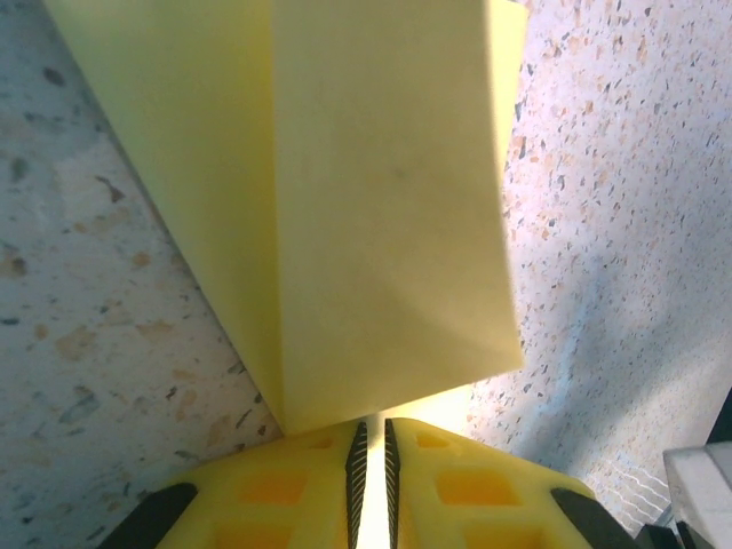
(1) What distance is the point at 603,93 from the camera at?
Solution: Estimated at 112 millimeters.
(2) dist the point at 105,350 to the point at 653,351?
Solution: roughly 250 millimeters
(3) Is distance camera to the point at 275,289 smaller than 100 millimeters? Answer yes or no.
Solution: yes
